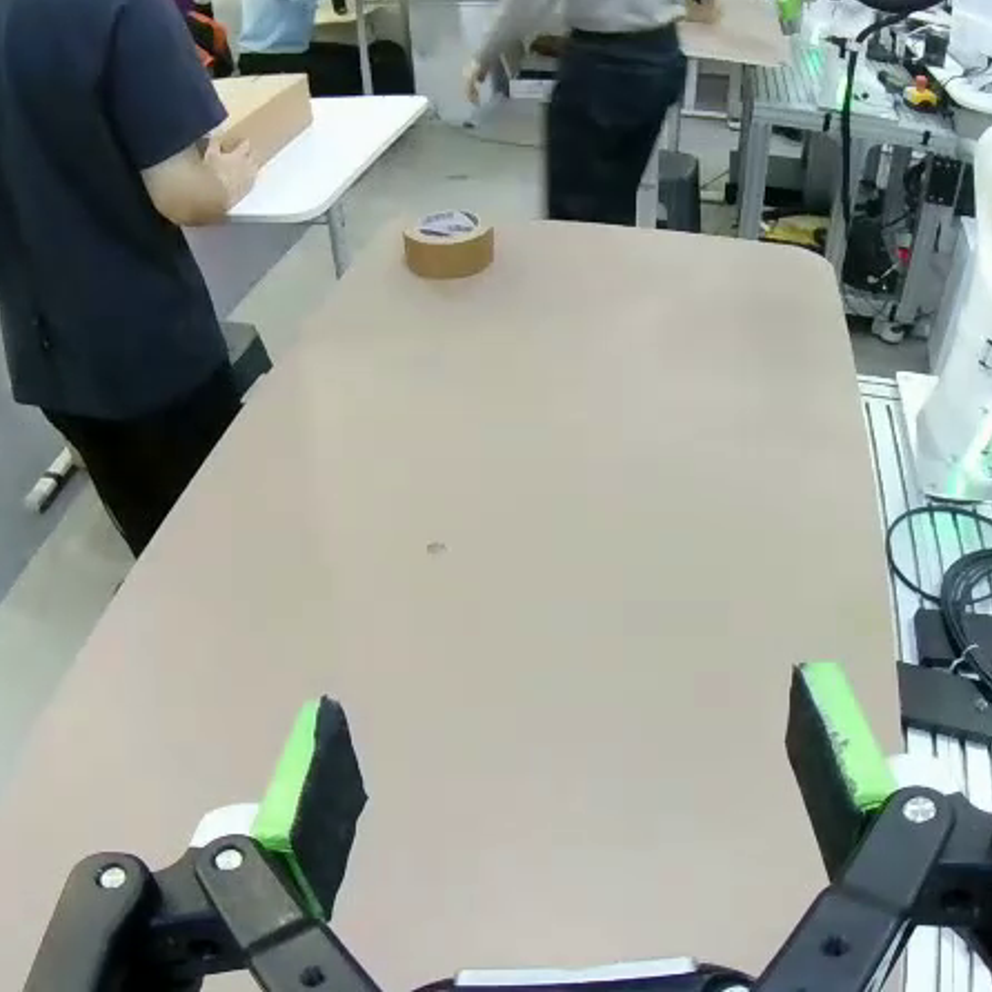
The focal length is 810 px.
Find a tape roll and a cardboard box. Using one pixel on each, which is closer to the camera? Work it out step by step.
Tape roll: pixel (450, 245), depth ≈ 89.8 cm
Cardboard box: pixel (272, 107), depth ≈ 127.6 cm
Comparison: 89.8 < 127.6
Answer: tape roll
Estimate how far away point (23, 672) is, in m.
1.516
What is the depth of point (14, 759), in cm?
136.0
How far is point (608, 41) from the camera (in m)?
1.328
